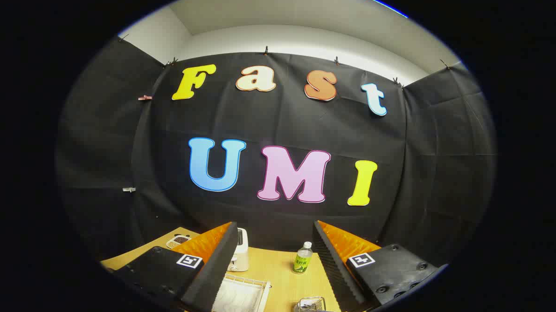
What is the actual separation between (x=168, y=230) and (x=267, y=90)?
1165mm

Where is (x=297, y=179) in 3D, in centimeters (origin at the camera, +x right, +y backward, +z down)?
(9.3, -72.0, 12.9)

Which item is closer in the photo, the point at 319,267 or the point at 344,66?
the point at 319,267

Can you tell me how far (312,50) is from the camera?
75.8cm

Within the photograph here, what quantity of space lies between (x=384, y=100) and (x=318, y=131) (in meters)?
0.565

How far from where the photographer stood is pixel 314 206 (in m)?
0.717

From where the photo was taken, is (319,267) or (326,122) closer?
(319,267)

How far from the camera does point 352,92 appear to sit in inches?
29.64

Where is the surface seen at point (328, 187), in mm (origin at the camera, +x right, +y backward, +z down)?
(253, -727, 180)

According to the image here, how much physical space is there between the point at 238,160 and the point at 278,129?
0.261 m

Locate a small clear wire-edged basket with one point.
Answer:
(309, 308)

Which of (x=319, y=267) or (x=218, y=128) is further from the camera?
(x=218, y=128)

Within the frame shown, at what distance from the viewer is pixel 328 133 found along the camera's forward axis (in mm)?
741

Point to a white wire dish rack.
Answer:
[240,296]

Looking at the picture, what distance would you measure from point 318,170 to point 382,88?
80.4cm

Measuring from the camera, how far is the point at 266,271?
454 millimetres

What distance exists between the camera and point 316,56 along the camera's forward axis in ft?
2.483

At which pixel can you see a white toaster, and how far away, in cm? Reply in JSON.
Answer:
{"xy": [239, 256], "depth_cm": 40.4}

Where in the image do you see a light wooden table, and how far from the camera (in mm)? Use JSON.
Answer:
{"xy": [279, 272], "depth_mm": 453}

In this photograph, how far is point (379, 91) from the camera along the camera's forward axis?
29.92 inches

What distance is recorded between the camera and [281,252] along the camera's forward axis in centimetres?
62.3
